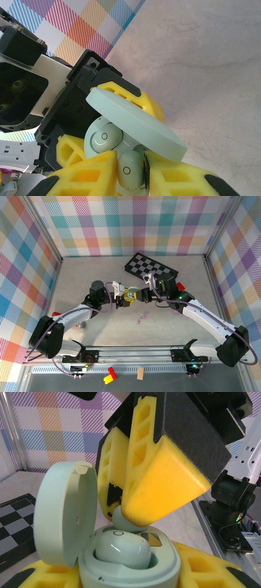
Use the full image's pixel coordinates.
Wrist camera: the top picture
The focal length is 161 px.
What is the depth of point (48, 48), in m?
0.596
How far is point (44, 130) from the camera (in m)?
0.132
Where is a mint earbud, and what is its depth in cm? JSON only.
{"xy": [129, 175], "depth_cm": 8.1}
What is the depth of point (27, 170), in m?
0.368
